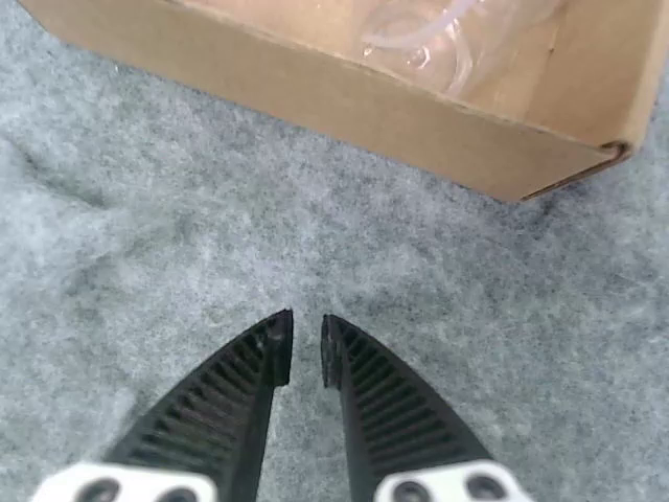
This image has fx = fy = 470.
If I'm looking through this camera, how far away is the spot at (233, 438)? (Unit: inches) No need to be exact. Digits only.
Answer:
3
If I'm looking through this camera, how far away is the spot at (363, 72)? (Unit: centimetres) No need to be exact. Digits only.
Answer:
10
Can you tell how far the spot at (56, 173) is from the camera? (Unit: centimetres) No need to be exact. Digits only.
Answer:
14
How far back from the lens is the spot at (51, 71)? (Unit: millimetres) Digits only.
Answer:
141
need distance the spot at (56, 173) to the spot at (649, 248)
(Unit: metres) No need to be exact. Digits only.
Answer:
0.18
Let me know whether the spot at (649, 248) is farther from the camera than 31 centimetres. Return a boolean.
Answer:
False
